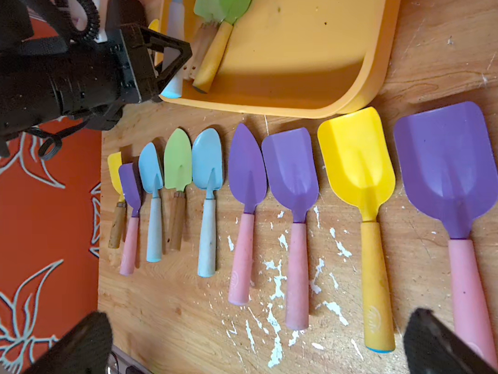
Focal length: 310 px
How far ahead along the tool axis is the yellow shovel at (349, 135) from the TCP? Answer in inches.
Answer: That'd be 9 in.
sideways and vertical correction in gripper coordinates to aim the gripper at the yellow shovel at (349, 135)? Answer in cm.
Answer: Aligning the claw with the yellow shovel at (349, 135) in the gripper frame takes 9 cm to the right and 4 cm down.
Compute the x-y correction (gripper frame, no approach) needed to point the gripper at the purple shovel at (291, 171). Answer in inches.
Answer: Move 1 in to the right and 4 in down.
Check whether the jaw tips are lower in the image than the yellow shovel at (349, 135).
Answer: Yes.
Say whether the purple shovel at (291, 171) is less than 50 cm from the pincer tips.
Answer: Yes
